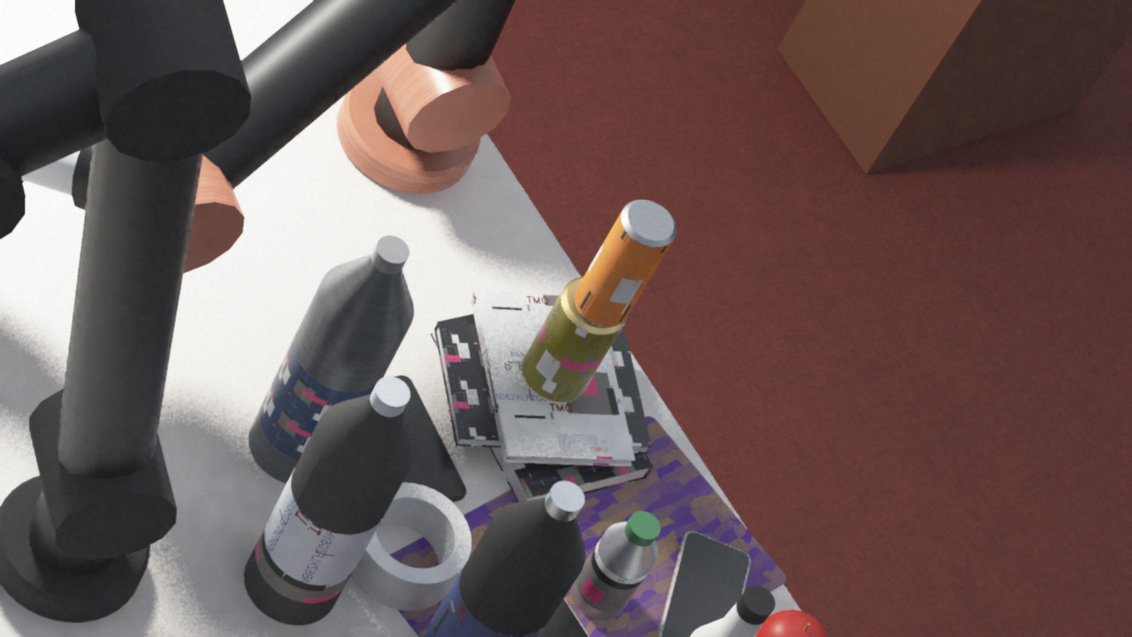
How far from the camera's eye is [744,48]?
4707 millimetres

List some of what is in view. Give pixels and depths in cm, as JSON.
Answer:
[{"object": "bottle", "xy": [334, 352], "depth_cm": 294.6}]

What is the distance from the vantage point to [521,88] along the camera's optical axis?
4.516 metres

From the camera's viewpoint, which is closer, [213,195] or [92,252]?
[92,252]

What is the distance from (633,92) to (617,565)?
1.612 metres

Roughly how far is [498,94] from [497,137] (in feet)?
3.838

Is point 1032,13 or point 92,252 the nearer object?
point 92,252

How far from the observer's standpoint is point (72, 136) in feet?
7.866

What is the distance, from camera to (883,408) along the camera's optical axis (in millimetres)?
4402

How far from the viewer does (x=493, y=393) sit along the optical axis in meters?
3.188

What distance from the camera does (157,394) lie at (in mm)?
2731

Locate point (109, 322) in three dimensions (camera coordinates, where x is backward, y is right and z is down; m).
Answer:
(-2.616, -0.355, 0.003)

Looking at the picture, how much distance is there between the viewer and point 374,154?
10.911 feet

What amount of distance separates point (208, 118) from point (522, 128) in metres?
2.096

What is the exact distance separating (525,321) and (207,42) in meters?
0.938

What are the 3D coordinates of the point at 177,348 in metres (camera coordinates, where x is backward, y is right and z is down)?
(-3.147, -0.364, 0.028)

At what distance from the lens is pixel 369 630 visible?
2.972 m

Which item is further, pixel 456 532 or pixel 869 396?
pixel 869 396
